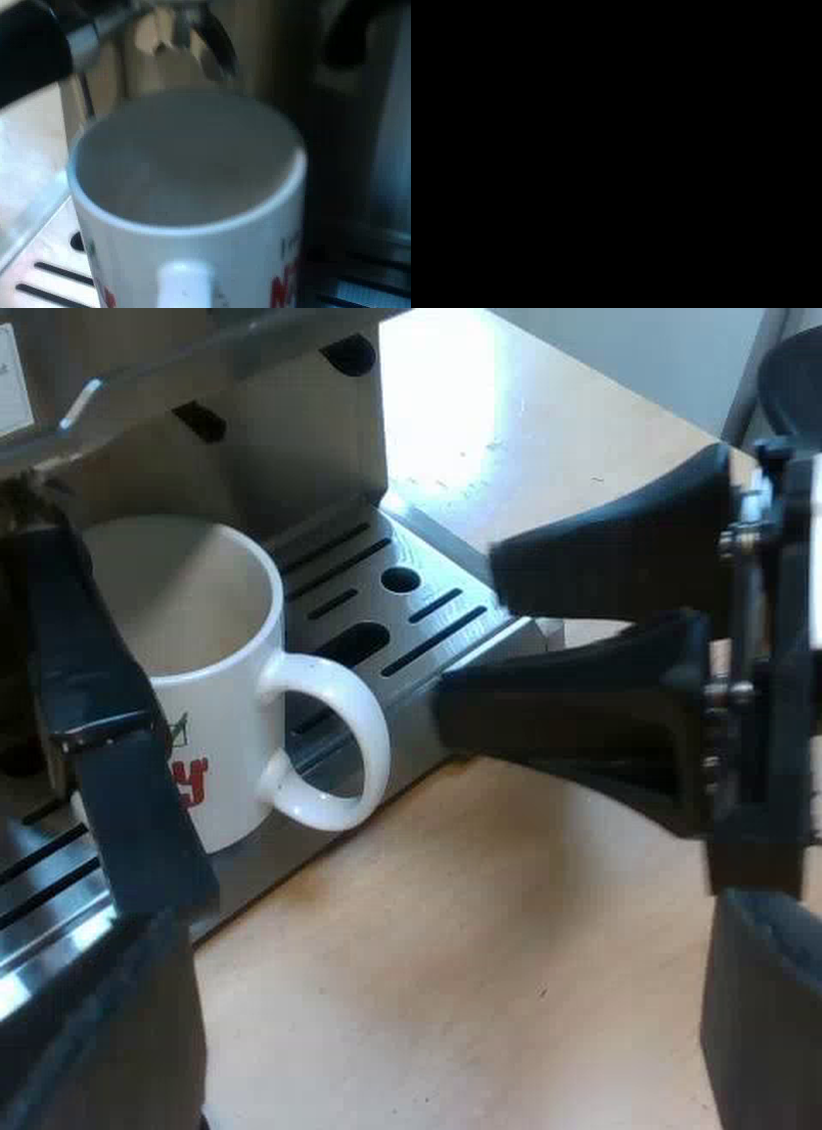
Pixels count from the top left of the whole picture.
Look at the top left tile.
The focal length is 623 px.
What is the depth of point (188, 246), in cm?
18.8
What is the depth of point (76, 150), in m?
0.217
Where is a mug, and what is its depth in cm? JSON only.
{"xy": [188, 218], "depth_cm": 26.2}
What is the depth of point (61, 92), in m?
0.344
